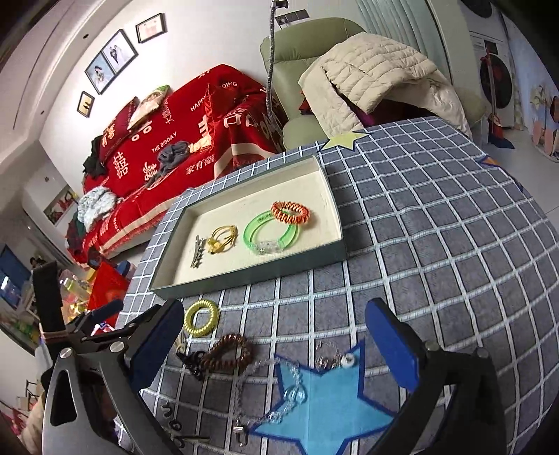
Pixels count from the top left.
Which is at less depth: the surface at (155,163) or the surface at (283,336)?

the surface at (283,336)

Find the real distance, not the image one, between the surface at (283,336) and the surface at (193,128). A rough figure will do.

roughly 167 cm

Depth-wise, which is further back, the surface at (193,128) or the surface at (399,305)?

the surface at (193,128)

